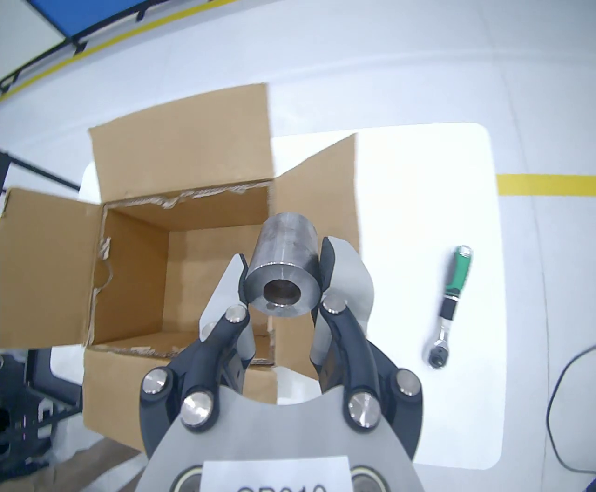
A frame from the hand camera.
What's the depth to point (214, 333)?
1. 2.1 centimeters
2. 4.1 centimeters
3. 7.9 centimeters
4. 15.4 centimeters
3
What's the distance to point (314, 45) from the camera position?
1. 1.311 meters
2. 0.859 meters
1
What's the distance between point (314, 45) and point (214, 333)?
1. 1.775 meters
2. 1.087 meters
1
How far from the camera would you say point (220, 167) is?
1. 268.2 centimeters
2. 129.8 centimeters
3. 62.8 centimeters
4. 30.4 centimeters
4
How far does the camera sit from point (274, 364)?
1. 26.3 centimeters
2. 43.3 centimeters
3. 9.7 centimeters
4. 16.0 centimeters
1
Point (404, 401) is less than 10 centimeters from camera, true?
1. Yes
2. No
1
